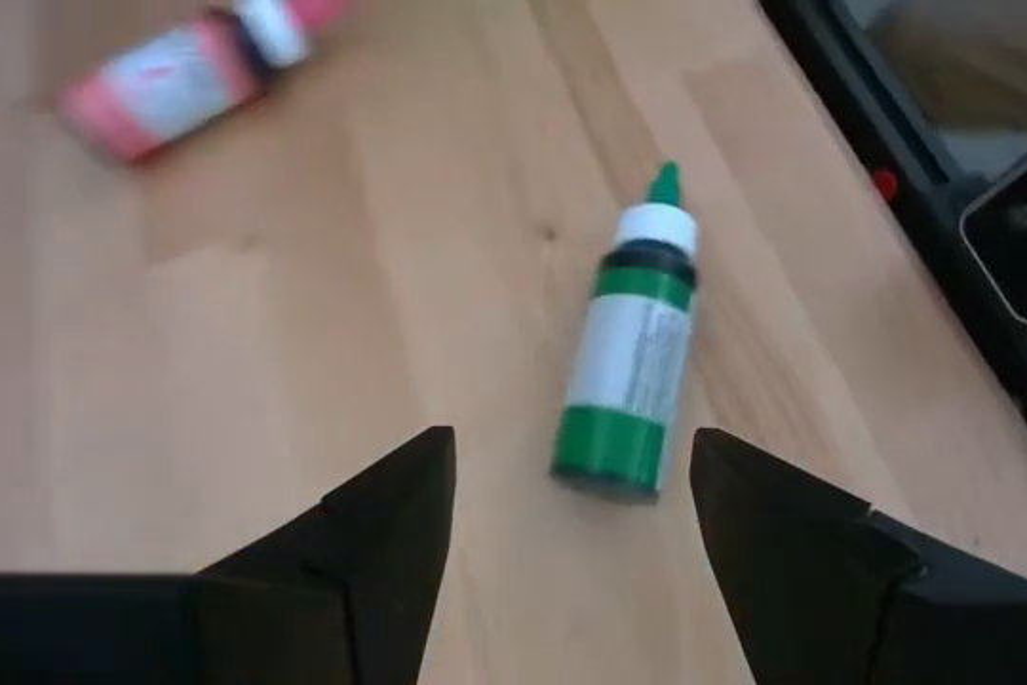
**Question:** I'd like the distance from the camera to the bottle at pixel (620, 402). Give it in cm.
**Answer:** 18.3 cm

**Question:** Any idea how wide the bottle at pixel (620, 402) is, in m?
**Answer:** 0.032 m

